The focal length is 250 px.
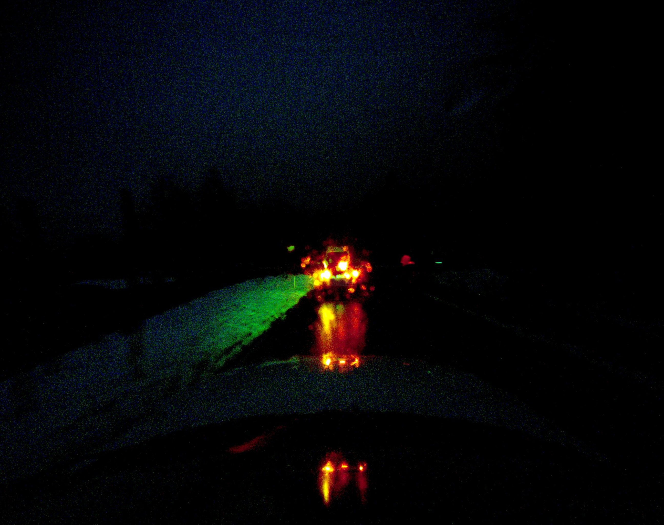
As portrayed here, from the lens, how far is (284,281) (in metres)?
15.2

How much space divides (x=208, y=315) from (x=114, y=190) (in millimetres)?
3917

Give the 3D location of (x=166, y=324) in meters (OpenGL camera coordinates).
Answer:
(-3.64, -1.35, -5.31)

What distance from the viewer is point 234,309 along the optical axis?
690cm

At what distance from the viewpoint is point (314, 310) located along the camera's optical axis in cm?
769

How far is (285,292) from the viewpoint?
10736mm

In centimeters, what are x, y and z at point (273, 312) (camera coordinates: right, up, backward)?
(-176, -141, -693)

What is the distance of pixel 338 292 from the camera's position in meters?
11.2

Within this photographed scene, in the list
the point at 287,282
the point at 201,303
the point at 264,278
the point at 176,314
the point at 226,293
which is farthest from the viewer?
the point at 264,278

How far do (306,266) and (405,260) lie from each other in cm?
1338

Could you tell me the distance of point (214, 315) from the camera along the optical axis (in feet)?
19.8

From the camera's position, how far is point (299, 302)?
9180 millimetres

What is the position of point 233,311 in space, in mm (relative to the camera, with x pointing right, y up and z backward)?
(-2729, -1327, -6574)

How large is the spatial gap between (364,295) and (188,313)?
6.78m

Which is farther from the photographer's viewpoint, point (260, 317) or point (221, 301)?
point (221, 301)

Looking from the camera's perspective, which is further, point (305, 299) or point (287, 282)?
point (287, 282)

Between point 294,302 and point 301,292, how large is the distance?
7.34 feet

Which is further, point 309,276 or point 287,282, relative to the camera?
point 309,276

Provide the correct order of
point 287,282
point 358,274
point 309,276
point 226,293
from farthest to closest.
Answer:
point 309,276 > point 287,282 > point 358,274 > point 226,293

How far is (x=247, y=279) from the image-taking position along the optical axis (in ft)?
55.1

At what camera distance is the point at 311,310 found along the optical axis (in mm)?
7591

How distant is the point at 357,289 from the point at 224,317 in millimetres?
6530

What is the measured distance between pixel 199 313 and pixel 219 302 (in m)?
1.71
